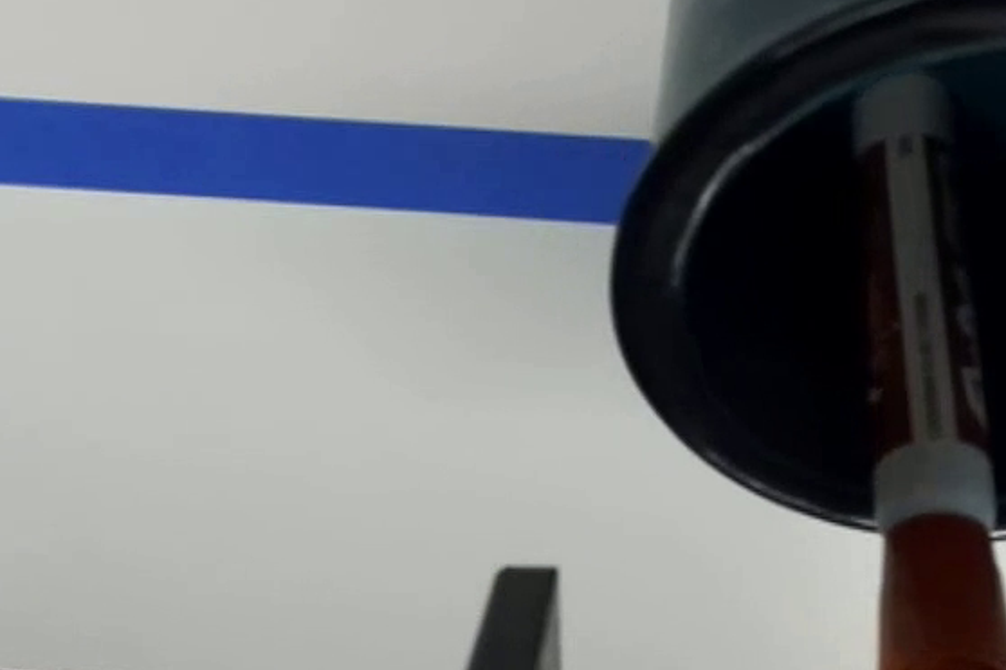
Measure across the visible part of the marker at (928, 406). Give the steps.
True span ≈ 1.5 cm
Edge pixels: (875, 409), (987, 404)
Span in the image = √((987 − 875)² + (409 − 404)²) = 112 px
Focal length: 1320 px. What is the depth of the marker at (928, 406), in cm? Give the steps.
Depth = focal length × true span / span in the image = 1320 × 1.5 / 112 = 17.7 cm
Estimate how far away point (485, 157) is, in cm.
26.9
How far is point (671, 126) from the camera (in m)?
0.156
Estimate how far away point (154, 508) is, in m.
0.383
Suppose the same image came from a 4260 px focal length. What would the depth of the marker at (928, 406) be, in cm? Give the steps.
Depth = focal length × true span / span in the image = 4260 × 1.5 / 112 = 57.1 cm
